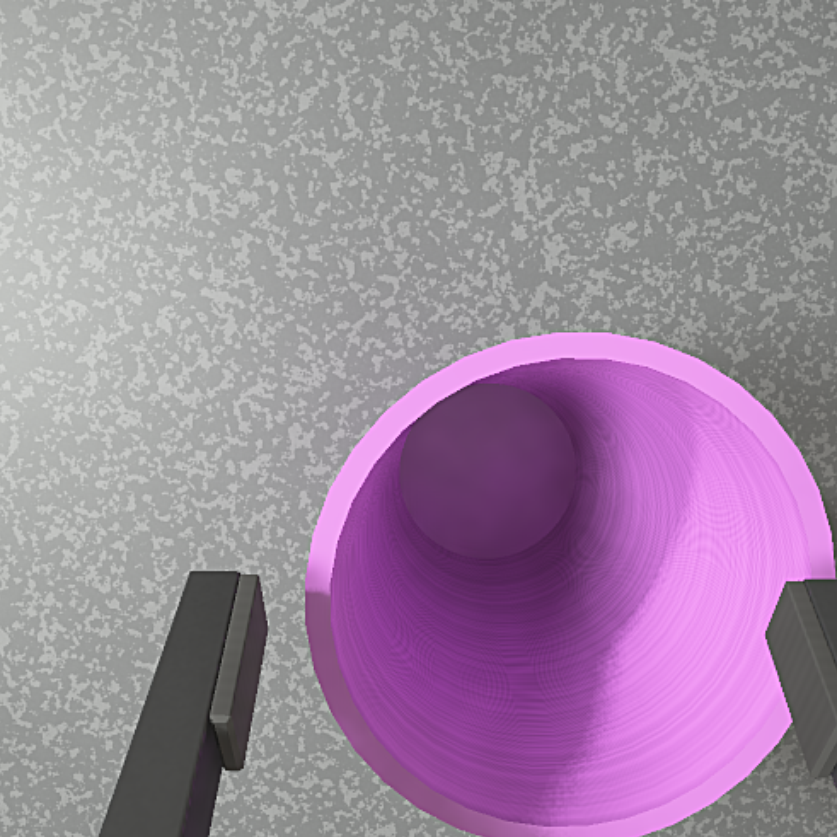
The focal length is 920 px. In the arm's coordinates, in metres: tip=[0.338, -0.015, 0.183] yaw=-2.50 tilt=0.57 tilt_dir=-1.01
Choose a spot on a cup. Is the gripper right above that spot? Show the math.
Cup: at (563, 588)
Where the gripper would land: (453, 463)
Gap right in the image ~ 0.020 m
Gap up in the image ~ -0.020 m
Image right, in the arm's axes = (cos(yaw), sin(yaw)) = (cos(-2.50), sin(-2.50)) = (-0.801, -0.598)
Image up, in the arm's axes = (-sin(yaw), cos(yaw)) = (0.598, -0.801)
Move = gap right * image right + gap up * image up = 0.020 * (-0.801, -0.598) + (-0.020) * (0.598, -0.801) = (-0.028, 0.004) m
Goal = tip + move = (0.338, -0.015) + (-0.028, 0.004) = (0.310, -0.011) m
Distance to move = sqrt((-0.028)**2 + 0.004**2) = 0.028 m
Lined up (within 0.02 m)? 0.028 >= 0.02, so no
